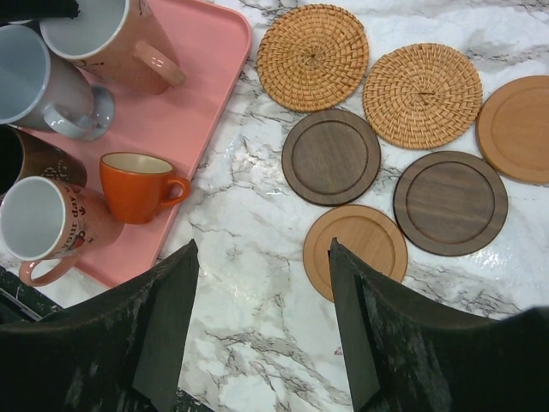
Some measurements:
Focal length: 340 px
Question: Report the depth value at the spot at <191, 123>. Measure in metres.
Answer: 0.344 metres.

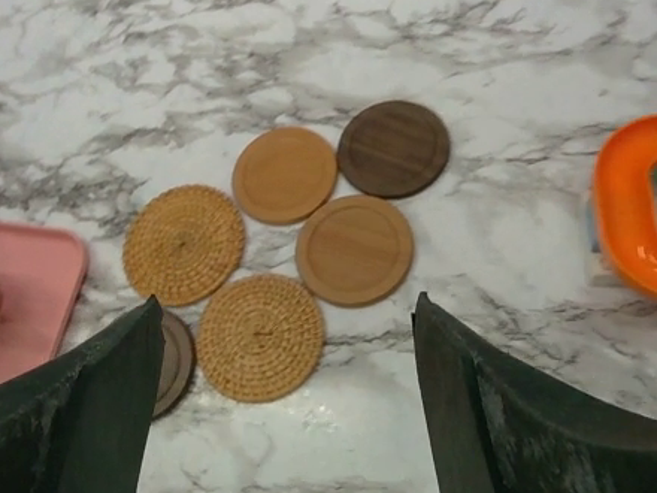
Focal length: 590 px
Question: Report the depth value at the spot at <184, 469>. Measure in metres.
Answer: 0.415 metres.

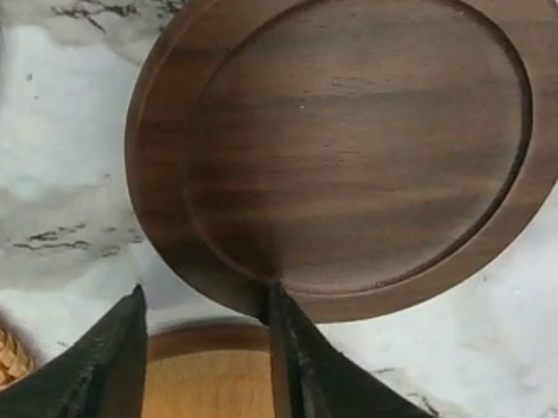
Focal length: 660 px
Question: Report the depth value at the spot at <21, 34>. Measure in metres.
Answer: 0.112 metres.

